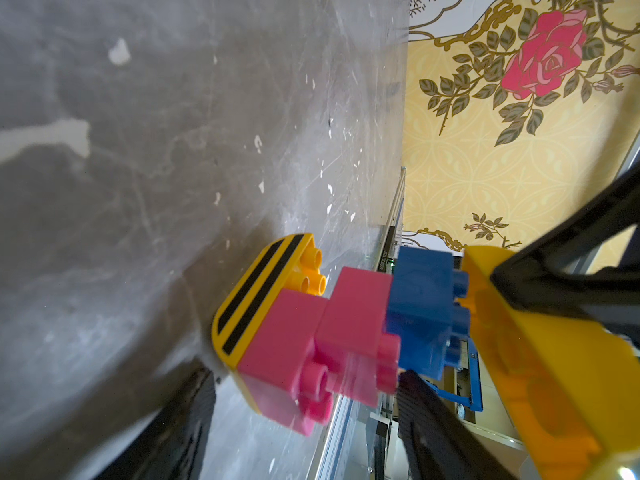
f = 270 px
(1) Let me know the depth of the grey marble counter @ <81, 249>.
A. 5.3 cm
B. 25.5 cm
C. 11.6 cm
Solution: A
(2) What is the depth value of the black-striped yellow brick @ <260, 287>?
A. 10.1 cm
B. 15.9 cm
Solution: A
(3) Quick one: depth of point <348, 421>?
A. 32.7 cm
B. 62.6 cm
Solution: A
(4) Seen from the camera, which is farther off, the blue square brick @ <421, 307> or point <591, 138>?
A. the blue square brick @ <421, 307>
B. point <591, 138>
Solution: B
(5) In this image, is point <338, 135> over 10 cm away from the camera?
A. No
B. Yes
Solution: B
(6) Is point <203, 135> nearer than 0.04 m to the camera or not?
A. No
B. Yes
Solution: A
